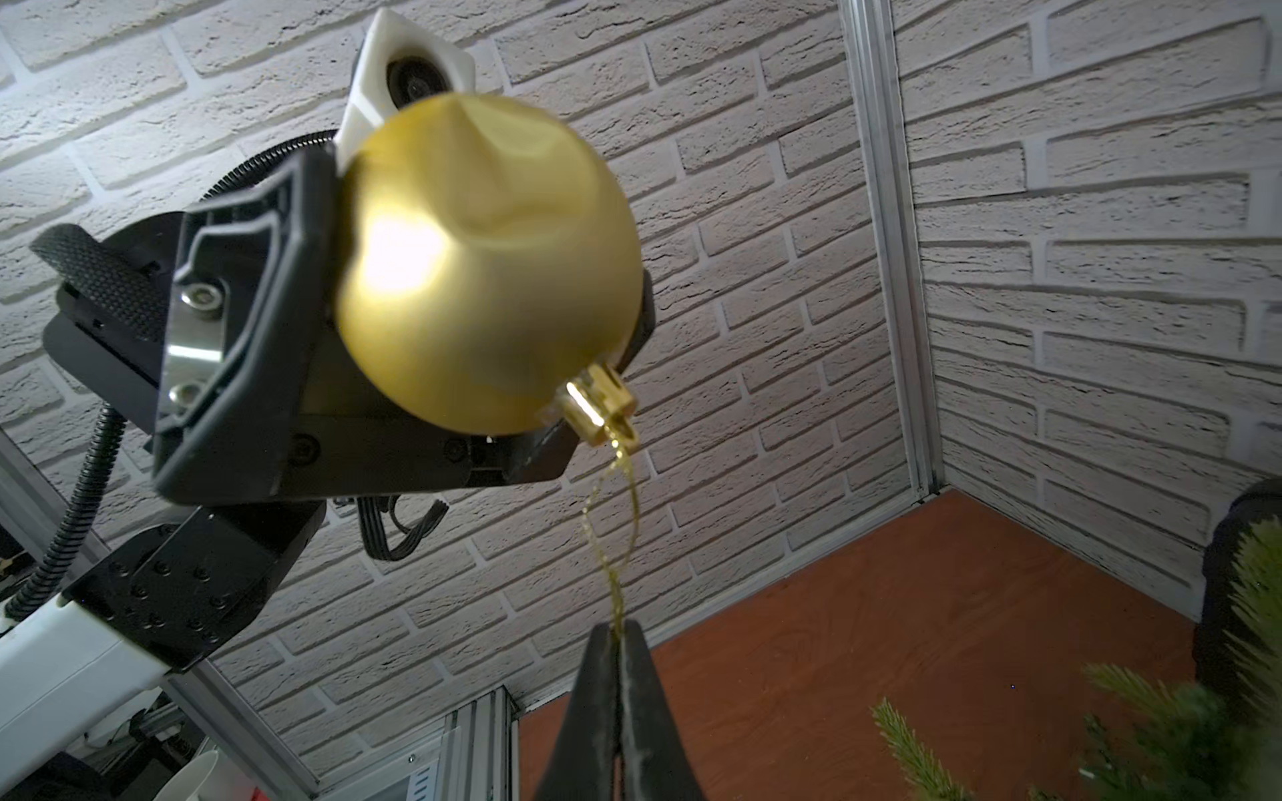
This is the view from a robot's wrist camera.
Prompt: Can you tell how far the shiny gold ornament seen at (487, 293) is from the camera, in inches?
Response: 2.9 in.

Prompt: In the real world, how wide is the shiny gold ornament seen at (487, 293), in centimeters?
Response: 5.3 cm.

